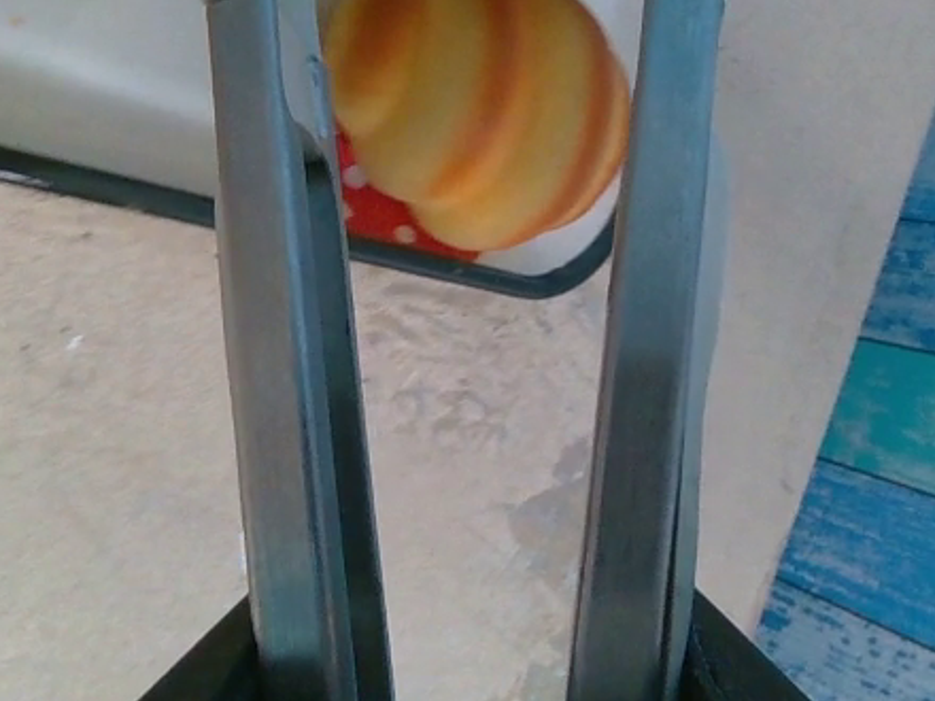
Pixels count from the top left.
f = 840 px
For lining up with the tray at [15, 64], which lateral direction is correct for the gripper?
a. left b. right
a
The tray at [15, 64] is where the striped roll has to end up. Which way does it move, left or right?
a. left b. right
a
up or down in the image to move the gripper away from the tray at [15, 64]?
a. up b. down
b
